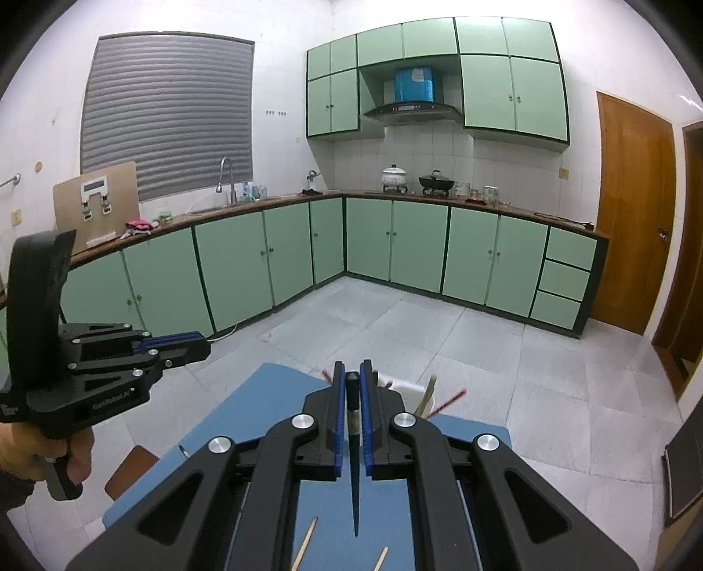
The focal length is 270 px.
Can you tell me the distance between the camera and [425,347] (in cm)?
154.9

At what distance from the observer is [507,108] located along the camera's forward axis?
1283mm

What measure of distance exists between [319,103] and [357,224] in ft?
4.35

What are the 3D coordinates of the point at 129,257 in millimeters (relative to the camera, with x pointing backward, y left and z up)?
(-1004, 1117, 212)

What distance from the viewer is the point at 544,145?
141.3 cm

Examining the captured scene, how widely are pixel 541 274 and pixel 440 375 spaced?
41.21 inches

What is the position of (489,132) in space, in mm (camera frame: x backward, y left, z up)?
(-1510, -1008, 1223)

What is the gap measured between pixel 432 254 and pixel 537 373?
1.17 m

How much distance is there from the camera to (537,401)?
1.06 meters

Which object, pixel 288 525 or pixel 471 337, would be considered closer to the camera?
pixel 288 525

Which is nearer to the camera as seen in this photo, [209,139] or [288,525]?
[288,525]

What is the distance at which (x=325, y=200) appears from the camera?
211.4 centimetres

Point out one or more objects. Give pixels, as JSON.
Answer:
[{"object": "black chopstick", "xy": [355, 483]}]

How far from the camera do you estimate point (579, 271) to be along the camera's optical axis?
1.34 meters

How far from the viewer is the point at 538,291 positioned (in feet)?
5.20

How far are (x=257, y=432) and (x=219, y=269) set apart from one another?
128.0 cm

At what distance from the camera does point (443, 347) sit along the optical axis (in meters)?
1.54

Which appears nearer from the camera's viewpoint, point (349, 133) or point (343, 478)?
point (343, 478)
